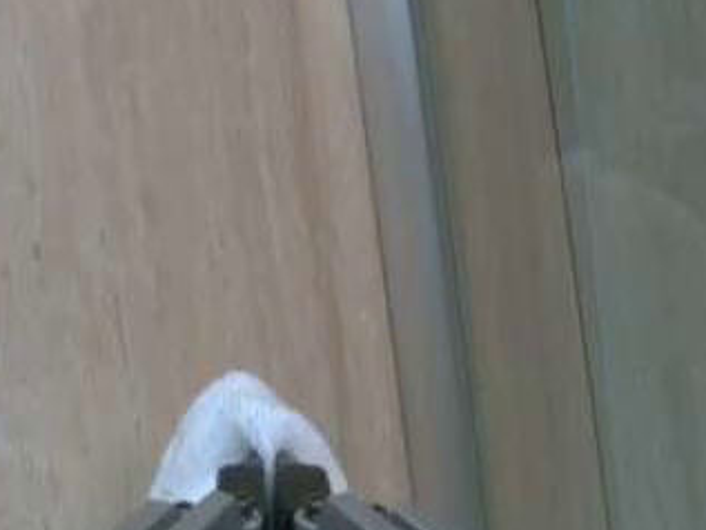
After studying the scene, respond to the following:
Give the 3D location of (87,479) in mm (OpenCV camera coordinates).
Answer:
(-101, 61, 263)

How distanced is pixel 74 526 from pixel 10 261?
0.078 meters

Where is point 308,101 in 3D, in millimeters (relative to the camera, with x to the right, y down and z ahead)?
(-28, -73, 427)

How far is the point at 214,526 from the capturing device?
144mm

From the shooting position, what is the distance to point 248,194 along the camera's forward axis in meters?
0.366

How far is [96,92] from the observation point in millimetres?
278

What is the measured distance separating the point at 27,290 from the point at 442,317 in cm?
31.5

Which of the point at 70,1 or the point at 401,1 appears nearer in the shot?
the point at 70,1

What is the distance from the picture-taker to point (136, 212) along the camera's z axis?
0.964 ft

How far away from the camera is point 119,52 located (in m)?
0.290

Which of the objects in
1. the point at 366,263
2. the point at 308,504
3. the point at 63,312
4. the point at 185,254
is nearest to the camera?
the point at 308,504

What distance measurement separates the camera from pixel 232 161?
356mm

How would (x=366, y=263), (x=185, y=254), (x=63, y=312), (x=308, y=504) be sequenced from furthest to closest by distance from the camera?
(x=366, y=263)
(x=185, y=254)
(x=63, y=312)
(x=308, y=504)

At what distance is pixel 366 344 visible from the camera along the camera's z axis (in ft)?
1.535

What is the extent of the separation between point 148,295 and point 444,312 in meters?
0.255

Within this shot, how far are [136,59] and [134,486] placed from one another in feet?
0.443

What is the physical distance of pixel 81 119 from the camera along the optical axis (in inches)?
10.62

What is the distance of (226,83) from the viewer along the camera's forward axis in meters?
0.356

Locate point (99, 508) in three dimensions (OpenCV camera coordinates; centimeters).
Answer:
(-9.8, 7.0, 26.7)

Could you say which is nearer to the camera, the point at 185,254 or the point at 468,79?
the point at 185,254

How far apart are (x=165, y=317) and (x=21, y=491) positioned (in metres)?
0.088

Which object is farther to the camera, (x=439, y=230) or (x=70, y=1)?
(x=439, y=230)

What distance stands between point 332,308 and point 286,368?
0.057 meters
